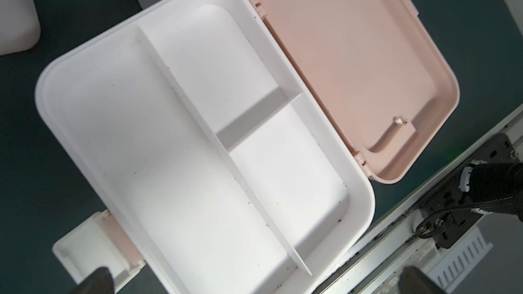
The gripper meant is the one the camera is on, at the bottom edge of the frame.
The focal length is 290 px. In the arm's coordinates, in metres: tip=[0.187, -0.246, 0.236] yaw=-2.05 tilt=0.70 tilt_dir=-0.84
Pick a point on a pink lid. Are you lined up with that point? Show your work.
Pink lid: at (335, 9)
Going straight down, the gripper lands at: (208, 232)
Offset right in the picture: about 0.119 m
Offset up in the picture: about 0.186 m
Picture right, in the arm's axes = (cos(yaw), sin(yaw)) = (cos(-2.05), sin(-2.05)) = (-0.461, -0.887)
Picture up, in the arm's axes = (-sin(yaw), cos(yaw)) = (0.887, -0.461)
Move = offset right * picture right + offset up * picture up = 0.119 * (-0.461, -0.887) + 0.186 * (0.887, -0.461) = (0.110, -0.191) m
Target = tip + move = (0.187, -0.246) + (0.110, -0.191) = (0.297, -0.437) m
Distance to move = sqrt(0.110^2 + (-0.191)^2) = 0.220 m
Lined up (within 0.02 m)? 0.220 >= 0.02, so no
